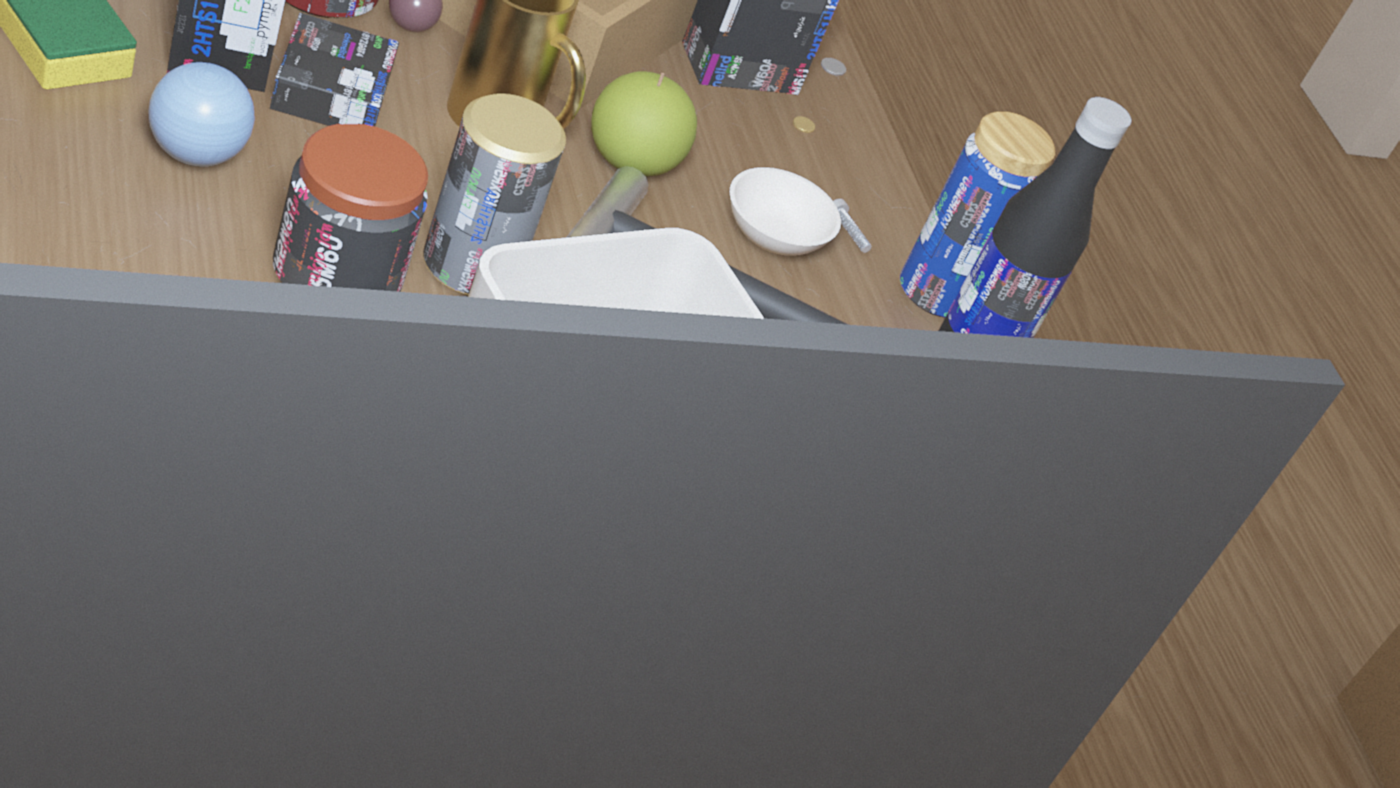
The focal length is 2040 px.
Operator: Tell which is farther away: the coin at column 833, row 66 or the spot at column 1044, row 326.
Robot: The spot at column 1044, row 326.
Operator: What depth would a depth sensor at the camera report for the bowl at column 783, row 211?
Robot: 1.50 m.
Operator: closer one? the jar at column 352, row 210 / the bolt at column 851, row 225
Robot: The jar.
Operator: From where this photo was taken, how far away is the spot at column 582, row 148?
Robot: 1.48 m.
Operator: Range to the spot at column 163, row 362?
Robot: 0.92 m.
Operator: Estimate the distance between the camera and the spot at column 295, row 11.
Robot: 1.49 m.
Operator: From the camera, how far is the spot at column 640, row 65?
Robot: 1.58 m.
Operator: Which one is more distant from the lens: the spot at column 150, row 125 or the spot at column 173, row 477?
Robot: The spot at column 150, row 125.
